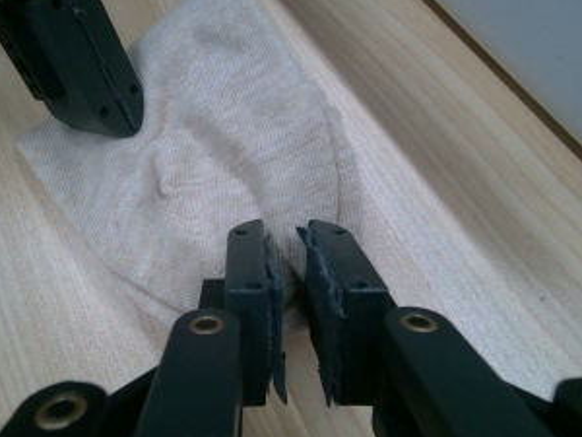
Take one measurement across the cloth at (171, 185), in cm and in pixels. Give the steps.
Real span ~ 7.5 cm
Opposite edges: (91, 244), (312, 83)
Span in the image = sqrt((312 - 91)**2 + (244 - 83)**2) = 273 px
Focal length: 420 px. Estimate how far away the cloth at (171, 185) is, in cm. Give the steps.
Depth = focal length * real span / span in the image = 420 * 7.5 / 273 = 11.5 cm
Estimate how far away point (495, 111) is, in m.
0.137
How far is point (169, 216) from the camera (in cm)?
10.5
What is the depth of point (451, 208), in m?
0.126
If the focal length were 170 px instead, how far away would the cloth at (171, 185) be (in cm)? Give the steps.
Depth = focal length * real span / span in the image = 170 * 7.5 / 273 = 4.7 cm
